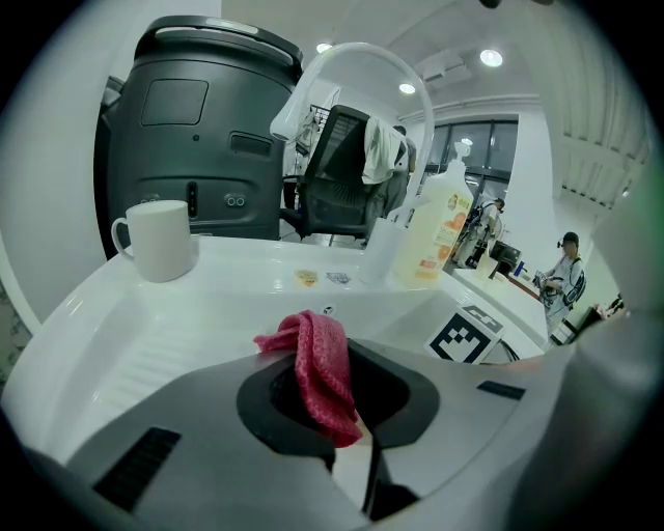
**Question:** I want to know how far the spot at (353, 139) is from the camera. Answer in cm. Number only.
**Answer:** 58.9

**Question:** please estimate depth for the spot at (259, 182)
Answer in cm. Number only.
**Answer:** 41.0

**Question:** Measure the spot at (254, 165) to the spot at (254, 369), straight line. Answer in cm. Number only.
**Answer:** 49.0

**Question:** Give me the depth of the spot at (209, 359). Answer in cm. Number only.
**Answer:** 11.6

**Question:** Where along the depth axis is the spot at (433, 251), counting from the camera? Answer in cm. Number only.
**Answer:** 27.7

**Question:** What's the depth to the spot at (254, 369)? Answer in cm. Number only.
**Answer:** 6.2

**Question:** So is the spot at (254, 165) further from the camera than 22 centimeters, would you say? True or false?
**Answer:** true

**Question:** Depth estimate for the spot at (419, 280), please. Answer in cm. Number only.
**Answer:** 30.6

